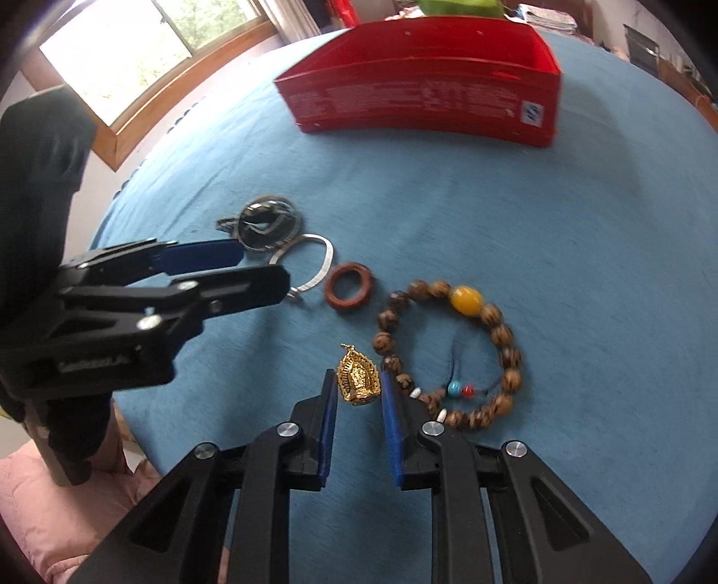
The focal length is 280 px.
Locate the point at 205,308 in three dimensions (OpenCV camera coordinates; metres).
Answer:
(-0.054, 0.001, 0.087)

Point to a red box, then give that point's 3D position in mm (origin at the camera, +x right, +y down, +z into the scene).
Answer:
(426, 103), at (51, -155, 166)

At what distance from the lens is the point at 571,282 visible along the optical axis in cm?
11.8

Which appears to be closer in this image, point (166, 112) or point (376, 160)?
point (376, 160)

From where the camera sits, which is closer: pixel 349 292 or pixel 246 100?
pixel 349 292

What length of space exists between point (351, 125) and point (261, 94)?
292 mm

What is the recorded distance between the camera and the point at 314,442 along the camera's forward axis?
0.246ft

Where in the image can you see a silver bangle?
(325, 264)

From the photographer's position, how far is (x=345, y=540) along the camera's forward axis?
4.16 inches

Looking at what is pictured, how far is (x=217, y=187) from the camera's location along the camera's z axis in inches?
9.93

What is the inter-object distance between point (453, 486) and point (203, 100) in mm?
918

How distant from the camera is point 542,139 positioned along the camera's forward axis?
0.477 feet

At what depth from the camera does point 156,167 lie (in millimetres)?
398

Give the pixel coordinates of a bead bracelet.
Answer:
(466, 299)

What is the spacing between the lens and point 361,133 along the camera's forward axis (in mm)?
211

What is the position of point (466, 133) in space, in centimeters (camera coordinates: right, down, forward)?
(8.6, -13.8, 17.7)

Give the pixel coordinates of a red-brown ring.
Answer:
[332, 292]

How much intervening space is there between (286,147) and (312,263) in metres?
0.153

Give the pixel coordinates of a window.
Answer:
(135, 58)

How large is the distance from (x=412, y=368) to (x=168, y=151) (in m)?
0.625

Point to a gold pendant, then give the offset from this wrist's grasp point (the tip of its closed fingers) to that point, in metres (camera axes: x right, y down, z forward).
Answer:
(360, 380), offset (-0.001, -0.003, -0.007)

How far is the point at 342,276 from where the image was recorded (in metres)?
0.161

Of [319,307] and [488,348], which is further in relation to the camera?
[319,307]
